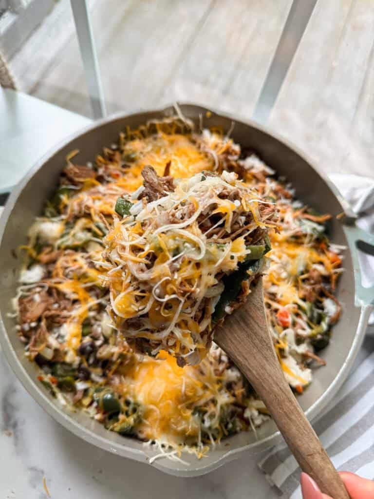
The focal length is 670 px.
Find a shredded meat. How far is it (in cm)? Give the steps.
Position in the image: (156, 184)
Edge pixels: (141, 173), (167, 193)
Span in pixels = √((167 − 141)² + (193 − 173)²) = 33 px
Physical span ≈ 1.9 cm
Distance from the camera = focal length × physical span ÷ span in pixels = 670 × 1.9 ÷ 33 = 38.6 cm
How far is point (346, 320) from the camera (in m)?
0.488
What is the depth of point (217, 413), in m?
0.456
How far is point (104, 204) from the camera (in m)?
0.509
